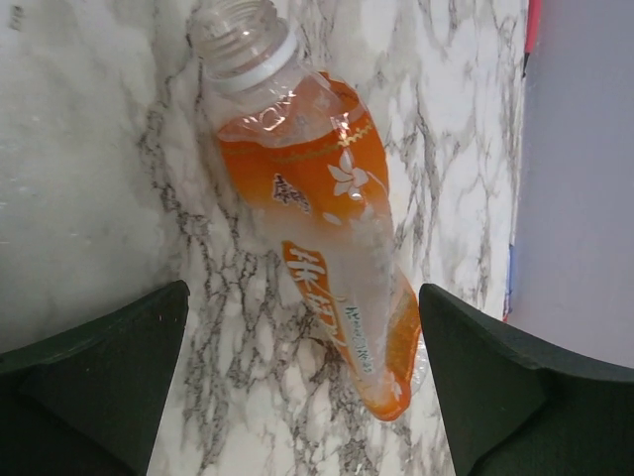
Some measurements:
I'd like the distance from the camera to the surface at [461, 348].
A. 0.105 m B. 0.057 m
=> A
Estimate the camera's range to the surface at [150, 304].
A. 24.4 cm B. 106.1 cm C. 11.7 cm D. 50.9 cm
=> C
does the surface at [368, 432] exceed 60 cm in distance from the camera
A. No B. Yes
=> A
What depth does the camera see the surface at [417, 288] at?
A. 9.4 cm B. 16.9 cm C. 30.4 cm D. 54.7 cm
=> C
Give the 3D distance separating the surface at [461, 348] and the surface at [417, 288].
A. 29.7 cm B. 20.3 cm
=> B
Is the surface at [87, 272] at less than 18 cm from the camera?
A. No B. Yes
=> B
